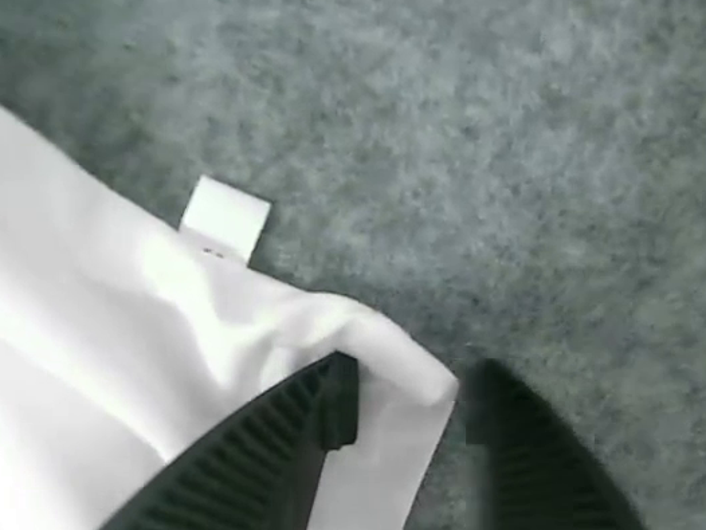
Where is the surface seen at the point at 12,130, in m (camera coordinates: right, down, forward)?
(-0.060, -0.024, 0.111)

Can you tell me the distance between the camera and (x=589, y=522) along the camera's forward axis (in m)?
0.079

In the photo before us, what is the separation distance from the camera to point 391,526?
12.2 centimetres

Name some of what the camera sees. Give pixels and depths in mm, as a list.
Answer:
- small white tag (226, 220): 115 mm

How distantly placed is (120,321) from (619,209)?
0.321 feet

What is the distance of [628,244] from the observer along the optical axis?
4.71 inches

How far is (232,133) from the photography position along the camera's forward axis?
0.372 feet

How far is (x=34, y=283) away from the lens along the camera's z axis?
0.363 feet

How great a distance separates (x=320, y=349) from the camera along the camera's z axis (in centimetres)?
11.6

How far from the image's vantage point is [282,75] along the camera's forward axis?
0.368ft

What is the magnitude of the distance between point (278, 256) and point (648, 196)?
0.244ft

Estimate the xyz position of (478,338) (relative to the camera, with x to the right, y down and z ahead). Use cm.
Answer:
(2.5, 1.5, 12.1)

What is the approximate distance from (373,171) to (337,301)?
2.6cm

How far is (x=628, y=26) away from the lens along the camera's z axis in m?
0.113

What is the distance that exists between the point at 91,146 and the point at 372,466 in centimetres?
7.9
